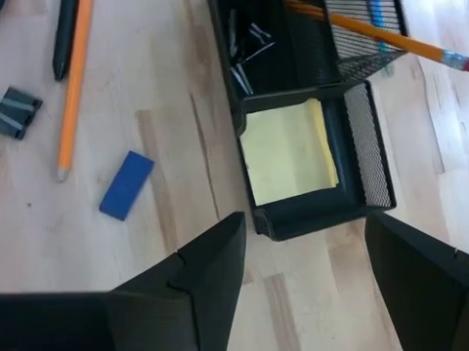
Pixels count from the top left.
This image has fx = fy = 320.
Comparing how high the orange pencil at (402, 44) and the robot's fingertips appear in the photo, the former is higher.
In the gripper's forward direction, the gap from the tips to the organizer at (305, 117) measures 18.3 cm.
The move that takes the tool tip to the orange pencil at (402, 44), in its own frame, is 5.6 cm right, 6.2 cm up and 9.8 cm forward.
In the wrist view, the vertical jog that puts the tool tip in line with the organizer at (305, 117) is 0.5 cm up.
